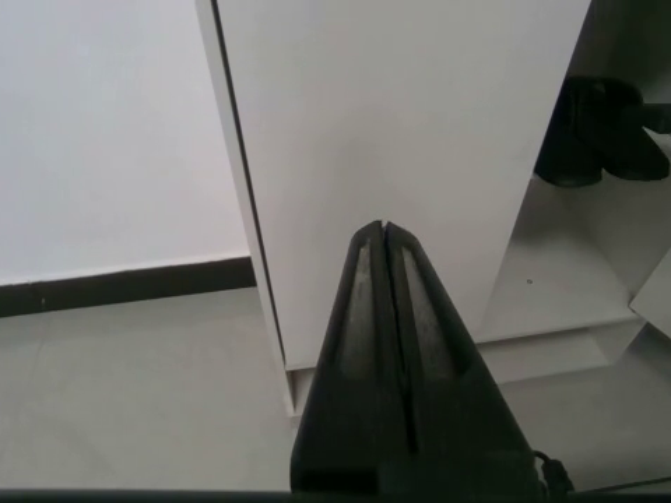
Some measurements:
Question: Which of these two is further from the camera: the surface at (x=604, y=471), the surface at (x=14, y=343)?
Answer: The surface at (x=14, y=343)

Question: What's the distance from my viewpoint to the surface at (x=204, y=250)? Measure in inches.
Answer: Approx. 22.2 inches

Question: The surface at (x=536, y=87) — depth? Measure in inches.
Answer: Approx. 9.9 inches

